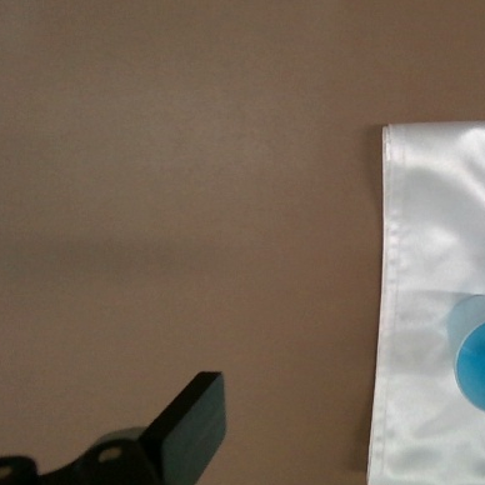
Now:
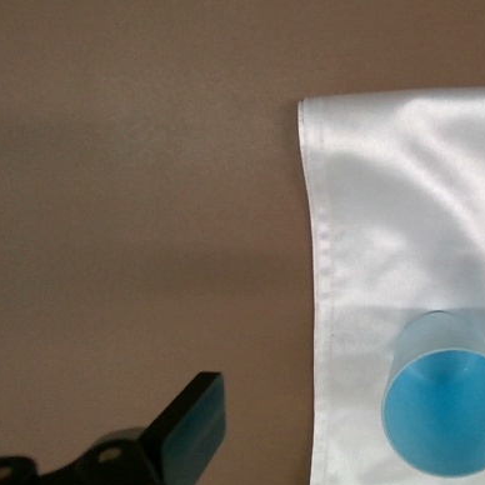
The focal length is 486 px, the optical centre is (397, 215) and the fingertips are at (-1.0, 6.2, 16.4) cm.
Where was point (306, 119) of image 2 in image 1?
[392, 140]
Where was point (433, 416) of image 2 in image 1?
[475, 380]
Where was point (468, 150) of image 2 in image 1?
out of view
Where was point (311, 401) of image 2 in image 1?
[374, 369]
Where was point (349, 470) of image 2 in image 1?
[403, 426]
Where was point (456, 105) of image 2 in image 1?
out of view
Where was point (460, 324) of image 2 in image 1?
out of view
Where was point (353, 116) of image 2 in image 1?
[427, 140]
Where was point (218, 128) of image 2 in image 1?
[311, 144]
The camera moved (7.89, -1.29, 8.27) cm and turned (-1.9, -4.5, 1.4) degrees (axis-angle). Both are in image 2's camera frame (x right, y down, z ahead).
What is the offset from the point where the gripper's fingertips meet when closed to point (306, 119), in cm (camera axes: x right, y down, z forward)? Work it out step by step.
Match in image 1: (392, 140)
Lens distortion: small
Corrected for the turn = (392, 140) rotated by (1.9, 4.5, -1.4) degrees = (428, 123)
Parallax in x = 428 - 306 = 122 px
Pixels from centre = 428 - 397 = 31 px
Depth = (focal length × move right - pixels from centre × move ahead) / parallax = (486 × 7.89 - 31 × 8.27) / 122 = (3834.54 - 256.37) / 122 = 3578.17 / 122 = 29.3 cm
Right of the camera = (x - centre x) × depth / focal length = (306 - 397) × 29.3 / 486 = -5.5 cm
Down from the camera = (y - centre y) × depth / focal length = (119 - 215) × 29.3 / 486 = -5.8 cm
Offset = (right, down, depth) - fingertips = (-5.5, -5.8, 29.3) - (-1.0, 6.2, 16.4) = (-4.5, -12.0, 12.9) cm
If I closed now, would that point be between the fingertips? no
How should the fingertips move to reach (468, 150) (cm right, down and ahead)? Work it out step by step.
Match in image 1: out of view, so can't triangulate
Depth by eye ≈ 31.2 cm
Right of the camera = (x - centre x) × depth / focal length = (468 - 397) × 31.2 / 486 = 4.6 cm
Down from the camera = (y - centre y) × depth / focal length = (150 - 215) × 31.2 / 486 = -4.2 cm
Offset = (right, down, depth) - fingertips = (4.6, -4.2, 31.2) - (-1.0, 6.2, 16.4) = (5.6, -10.4, 14.8) cm
If I closed now, would that point be between the fingertips? no
